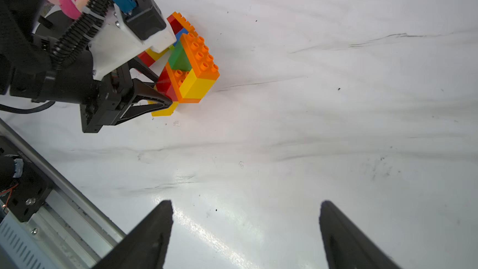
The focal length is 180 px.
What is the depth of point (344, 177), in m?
0.269
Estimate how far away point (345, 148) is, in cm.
28.1
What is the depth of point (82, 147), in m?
0.354
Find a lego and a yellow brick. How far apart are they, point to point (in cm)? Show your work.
Lego: pixel (204, 67), depth ≈ 22.3 cm
Yellow brick: pixel (195, 87), depth ≈ 23.7 cm
Offset across the image ≈ 2.5 cm
Depth offset = 23.7 − 22.3 = 1.4 cm
Total distance = √(offset across the image² + depth offset²) = √(2.5² + 1.4²) = 2.9 cm
